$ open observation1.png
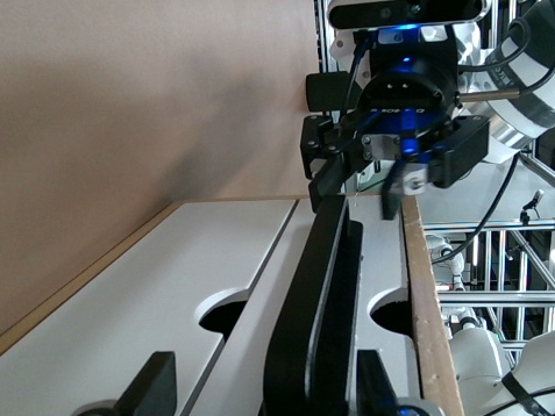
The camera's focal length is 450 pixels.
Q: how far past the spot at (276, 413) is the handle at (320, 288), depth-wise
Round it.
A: 4 centimeters
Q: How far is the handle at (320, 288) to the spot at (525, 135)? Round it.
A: 37 centimeters
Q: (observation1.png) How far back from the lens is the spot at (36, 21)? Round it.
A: 26 centimeters
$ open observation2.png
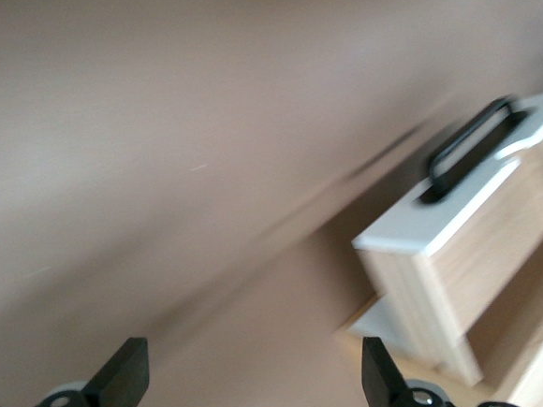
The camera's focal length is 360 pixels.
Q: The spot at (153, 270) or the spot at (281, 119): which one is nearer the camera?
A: the spot at (153, 270)
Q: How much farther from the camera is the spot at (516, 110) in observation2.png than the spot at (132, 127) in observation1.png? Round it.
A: 5 centimeters
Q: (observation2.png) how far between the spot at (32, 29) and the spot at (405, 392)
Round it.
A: 37 centimeters
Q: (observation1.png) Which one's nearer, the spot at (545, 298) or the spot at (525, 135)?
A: the spot at (525, 135)
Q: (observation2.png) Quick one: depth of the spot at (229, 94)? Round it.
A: 39 centimeters
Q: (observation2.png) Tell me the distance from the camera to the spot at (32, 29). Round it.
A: 30 centimeters
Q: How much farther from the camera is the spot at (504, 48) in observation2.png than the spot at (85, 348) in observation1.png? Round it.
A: 41 centimeters
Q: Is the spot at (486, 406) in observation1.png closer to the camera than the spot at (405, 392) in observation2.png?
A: nope
